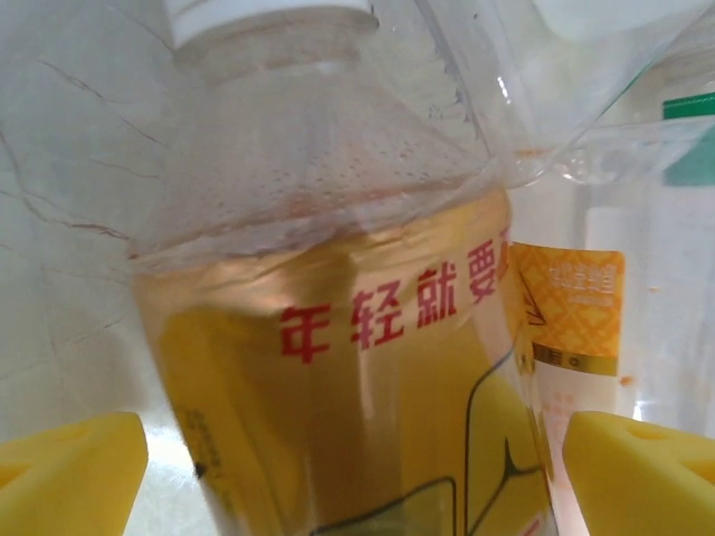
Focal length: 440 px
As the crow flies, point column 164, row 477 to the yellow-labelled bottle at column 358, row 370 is eight centimetres.
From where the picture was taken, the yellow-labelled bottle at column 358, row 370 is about five centimetres away.
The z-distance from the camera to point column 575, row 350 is ten centimetres.
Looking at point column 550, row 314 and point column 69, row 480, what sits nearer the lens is point column 69, row 480.
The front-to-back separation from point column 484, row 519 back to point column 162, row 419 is four centimetres.
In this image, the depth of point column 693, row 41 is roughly twelve centimetres.
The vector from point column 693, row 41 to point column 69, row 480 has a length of eighteen centimetres.
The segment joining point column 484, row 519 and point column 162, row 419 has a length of eight centimetres.
